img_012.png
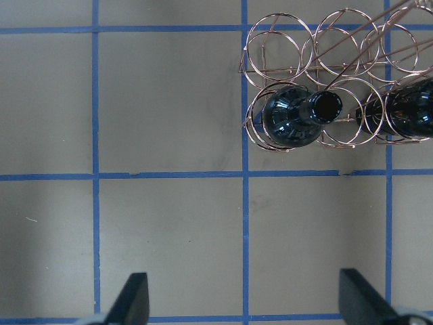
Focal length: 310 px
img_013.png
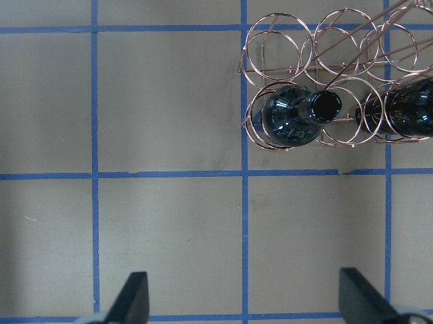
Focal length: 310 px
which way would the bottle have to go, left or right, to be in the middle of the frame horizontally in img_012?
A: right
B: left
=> B: left
